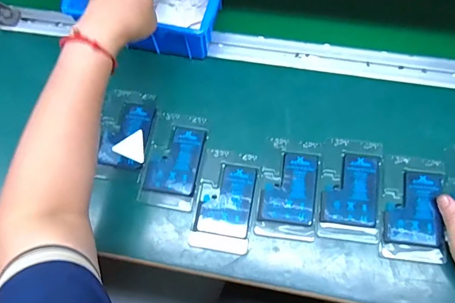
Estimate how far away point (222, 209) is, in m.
0.460
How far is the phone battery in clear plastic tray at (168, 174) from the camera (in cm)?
48.5
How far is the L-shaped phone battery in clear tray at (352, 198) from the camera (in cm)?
45.9
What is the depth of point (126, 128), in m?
0.496
